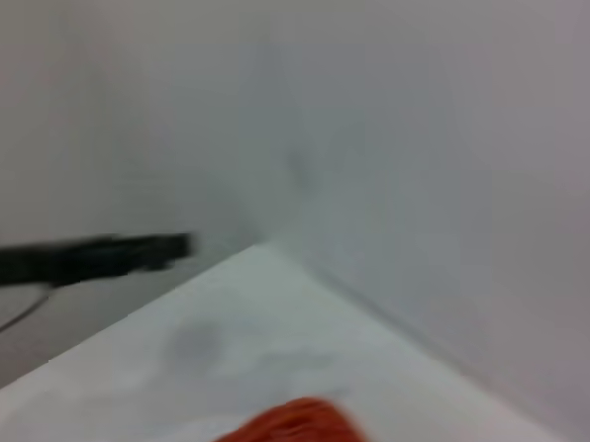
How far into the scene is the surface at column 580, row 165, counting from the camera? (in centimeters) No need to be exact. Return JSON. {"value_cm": 29}
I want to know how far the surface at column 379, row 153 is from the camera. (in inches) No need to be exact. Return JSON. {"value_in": 18}
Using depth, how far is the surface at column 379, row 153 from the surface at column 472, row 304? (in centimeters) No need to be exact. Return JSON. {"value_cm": 13}
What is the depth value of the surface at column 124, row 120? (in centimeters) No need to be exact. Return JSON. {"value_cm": 93}
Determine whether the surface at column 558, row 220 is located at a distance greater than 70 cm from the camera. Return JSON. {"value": false}
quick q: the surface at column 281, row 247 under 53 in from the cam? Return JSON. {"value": true}
